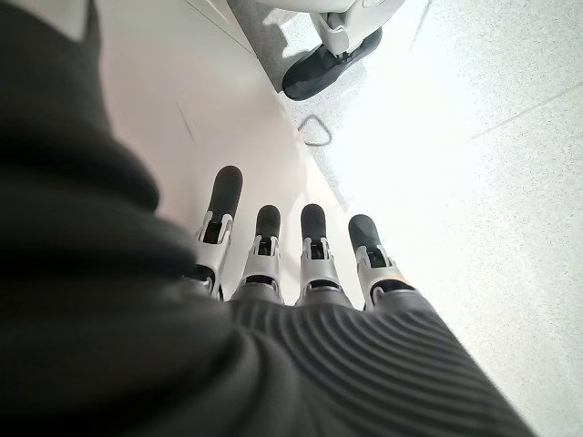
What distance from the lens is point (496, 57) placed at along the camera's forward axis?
1.448 feet

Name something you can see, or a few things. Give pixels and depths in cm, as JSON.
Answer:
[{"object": "floor", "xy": [475, 137], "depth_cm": 47.7}]

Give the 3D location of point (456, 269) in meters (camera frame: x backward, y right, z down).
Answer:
(-0.532, 0.371, 0.097)

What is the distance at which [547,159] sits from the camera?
45.9cm

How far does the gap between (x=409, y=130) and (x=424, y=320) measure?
1.683ft

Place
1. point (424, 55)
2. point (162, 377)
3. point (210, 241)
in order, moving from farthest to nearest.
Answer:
point (424, 55), point (210, 241), point (162, 377)

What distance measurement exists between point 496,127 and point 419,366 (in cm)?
57.9

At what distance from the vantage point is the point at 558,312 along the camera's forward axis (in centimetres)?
50.6

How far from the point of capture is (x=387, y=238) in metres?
0.547

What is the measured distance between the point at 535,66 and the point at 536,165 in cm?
16.3

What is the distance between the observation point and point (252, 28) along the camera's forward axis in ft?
1.628

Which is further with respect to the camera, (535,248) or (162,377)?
(535,248)

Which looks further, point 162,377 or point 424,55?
point 424,55

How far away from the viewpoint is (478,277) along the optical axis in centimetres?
52.7

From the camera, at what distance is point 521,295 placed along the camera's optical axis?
517mm

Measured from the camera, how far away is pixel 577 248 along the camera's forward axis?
47.8 cm

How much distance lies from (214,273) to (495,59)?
1.977ft

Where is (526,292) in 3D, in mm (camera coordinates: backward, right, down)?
(-514, 498, 140)
